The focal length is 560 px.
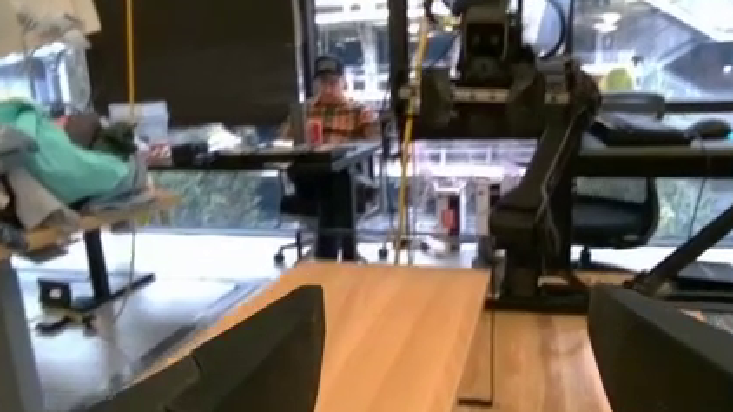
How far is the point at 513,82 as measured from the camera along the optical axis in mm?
553

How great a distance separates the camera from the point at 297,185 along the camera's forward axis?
10.320 ft

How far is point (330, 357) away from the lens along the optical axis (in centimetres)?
38.1

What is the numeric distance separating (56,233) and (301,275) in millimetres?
916

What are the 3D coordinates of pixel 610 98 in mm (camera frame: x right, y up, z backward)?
(1376, 606, -3100)

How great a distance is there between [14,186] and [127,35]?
3036 mm

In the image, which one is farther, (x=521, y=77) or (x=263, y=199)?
(x=263, y=199)

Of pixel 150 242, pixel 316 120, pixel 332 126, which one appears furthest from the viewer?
pixel 150 242

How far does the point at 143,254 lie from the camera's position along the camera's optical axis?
398.7 cm

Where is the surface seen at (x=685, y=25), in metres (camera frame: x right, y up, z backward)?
(1.990, 1.127, -3.405)

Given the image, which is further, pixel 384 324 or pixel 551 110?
pixel 551 110

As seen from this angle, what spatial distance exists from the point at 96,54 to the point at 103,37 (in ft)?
0.453

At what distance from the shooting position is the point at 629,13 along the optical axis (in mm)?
3467

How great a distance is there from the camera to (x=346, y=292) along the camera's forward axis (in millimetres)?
495

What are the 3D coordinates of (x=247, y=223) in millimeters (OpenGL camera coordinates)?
(-866, -130, -4174)

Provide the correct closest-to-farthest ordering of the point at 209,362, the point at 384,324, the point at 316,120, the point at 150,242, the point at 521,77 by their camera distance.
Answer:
the point at 209,362 → the point at 384,324 → the point at 521,77 → the point at 316,120 → the point at 150,242

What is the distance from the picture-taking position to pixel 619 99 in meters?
3.053

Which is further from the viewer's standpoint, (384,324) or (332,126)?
(332,126)

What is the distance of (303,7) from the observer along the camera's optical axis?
3.619 m

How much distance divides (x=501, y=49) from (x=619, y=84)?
3345 mm

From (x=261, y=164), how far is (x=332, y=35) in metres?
1.581

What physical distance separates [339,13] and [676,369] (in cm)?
371.5

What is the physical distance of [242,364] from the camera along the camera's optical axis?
0.073 m
